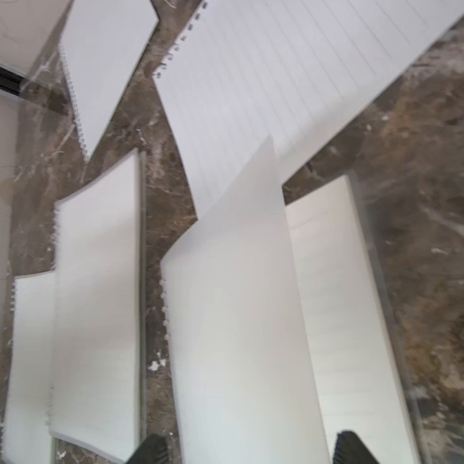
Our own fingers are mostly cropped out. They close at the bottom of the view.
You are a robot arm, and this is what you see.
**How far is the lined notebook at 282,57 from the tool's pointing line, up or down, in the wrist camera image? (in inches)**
4.3 in up.

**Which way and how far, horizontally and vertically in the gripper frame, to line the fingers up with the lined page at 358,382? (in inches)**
The sideways and vertical offset from the gripper's axis to the lined page at 358,382 is 2.0 in right and 1.0 in down.

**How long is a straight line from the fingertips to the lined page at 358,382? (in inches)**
Around 2.9 in to the lined page at 358,382.

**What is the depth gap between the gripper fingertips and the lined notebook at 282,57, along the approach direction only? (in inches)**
Around 6.7 in to go.

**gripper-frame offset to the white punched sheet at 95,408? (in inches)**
It's 5.9 in left, 6.3 in down and 6.0 in forward.

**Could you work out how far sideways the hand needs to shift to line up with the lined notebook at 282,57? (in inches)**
I'd say 0.7 in right.

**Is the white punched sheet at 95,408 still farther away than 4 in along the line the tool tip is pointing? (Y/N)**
Y

